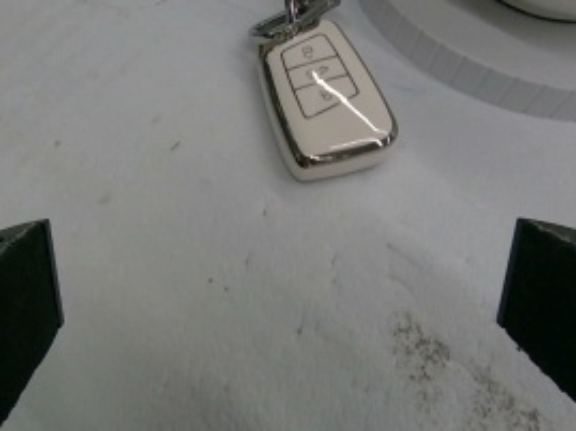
Q: gripper aperture needed for the key fob (cm)?
A: 4.1 cm
Q: What depth would a depth sensor at the camera report for the key fob (cm)?
A: 16.2 cm
